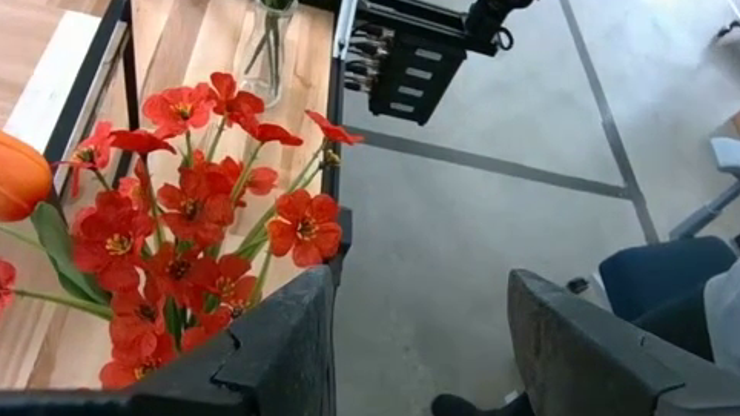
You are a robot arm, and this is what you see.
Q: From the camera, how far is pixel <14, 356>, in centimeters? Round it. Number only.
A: 41
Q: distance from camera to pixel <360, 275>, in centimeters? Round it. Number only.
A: 149
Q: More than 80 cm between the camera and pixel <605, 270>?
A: yes
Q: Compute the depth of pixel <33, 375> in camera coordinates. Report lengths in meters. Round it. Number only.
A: 0.40
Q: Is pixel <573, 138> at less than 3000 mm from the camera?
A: yes
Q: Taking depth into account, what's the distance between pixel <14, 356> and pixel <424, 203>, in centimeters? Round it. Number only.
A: 139
